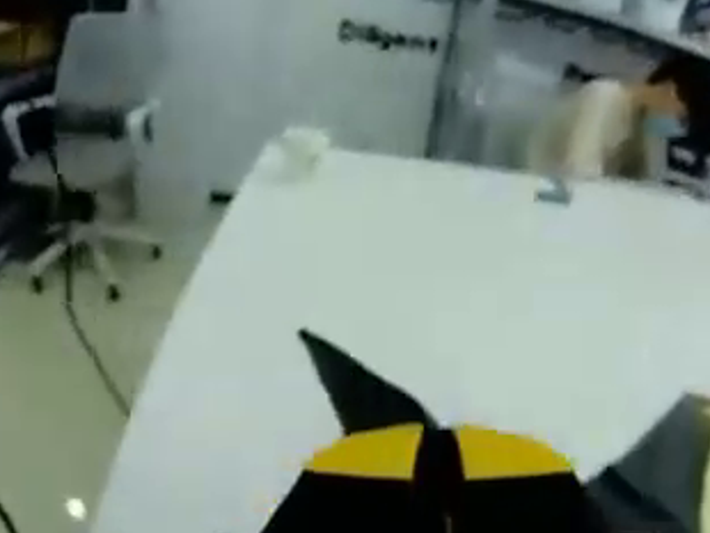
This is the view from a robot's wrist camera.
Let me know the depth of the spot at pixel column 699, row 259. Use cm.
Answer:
Approx. 67.5 cm
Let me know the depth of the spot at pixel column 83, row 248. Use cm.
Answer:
Approx. 189.4 cm
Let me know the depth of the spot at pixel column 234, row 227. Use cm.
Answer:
Approx. 59.0 cm
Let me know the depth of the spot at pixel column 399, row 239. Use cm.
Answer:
Approx. 62.0 cm
